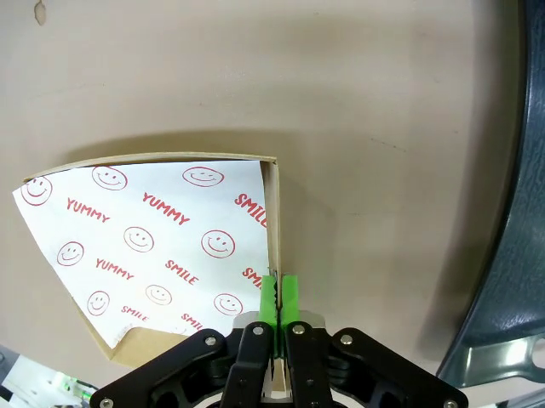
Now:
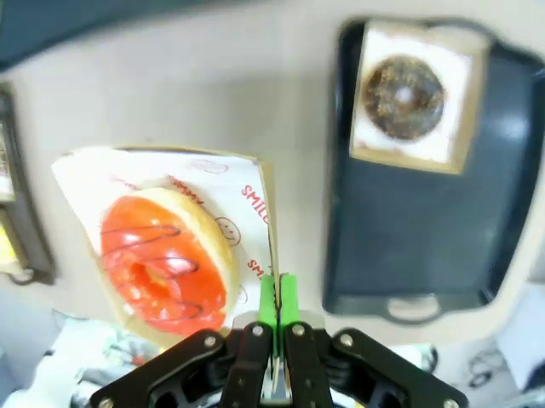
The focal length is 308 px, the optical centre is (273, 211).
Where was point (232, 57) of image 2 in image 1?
out of view
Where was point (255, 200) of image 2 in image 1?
moved
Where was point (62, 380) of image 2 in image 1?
out of view
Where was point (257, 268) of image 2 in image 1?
moved
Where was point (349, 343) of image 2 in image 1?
on the gripper
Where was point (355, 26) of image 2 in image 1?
out of view
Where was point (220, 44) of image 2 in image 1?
out of view
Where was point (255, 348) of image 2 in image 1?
on the gripper
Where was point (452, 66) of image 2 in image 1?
out of view
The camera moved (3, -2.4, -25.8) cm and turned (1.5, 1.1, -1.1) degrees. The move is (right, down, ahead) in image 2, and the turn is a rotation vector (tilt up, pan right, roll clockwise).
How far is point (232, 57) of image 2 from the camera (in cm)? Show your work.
Same point in image 1: out of view, so can't triangulate
Estimated depth ≈ 31.1 cm
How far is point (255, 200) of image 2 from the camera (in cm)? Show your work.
Same point in image 1: it moved, so can't triangulate
Estimated depth ≈ 13.3 cm
